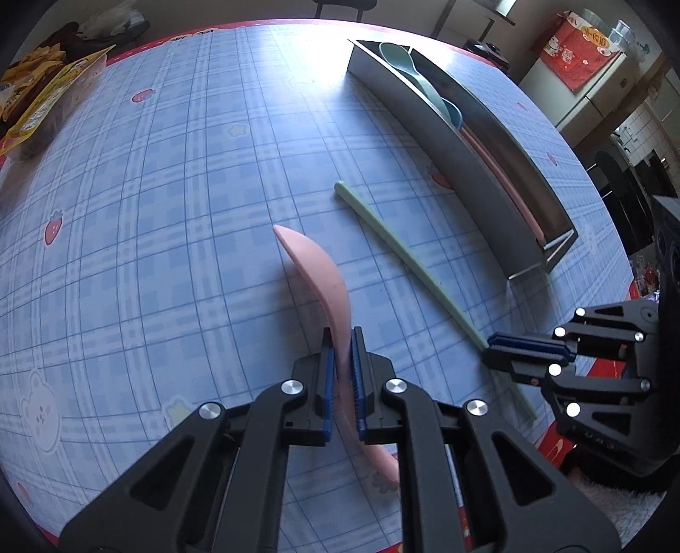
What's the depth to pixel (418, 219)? 170 millimeters
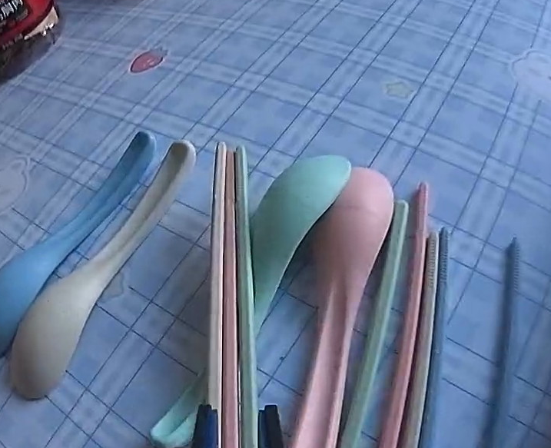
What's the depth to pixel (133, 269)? 224 millimeters
